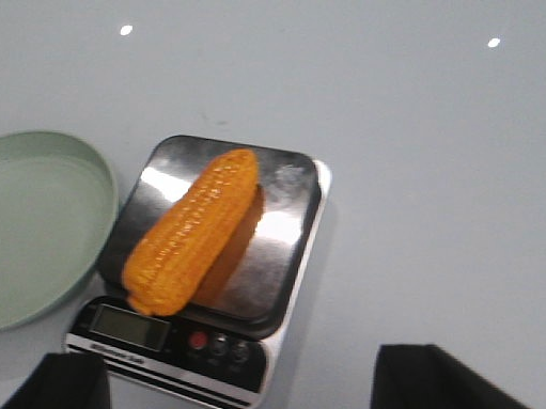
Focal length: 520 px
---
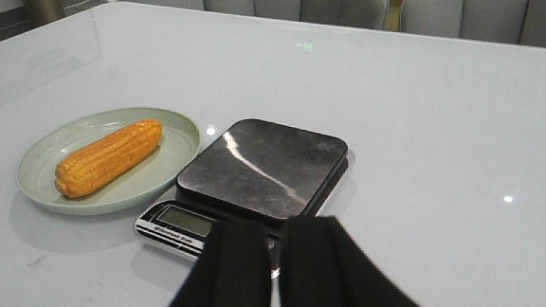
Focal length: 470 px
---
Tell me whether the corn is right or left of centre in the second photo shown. left
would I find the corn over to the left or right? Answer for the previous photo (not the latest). left
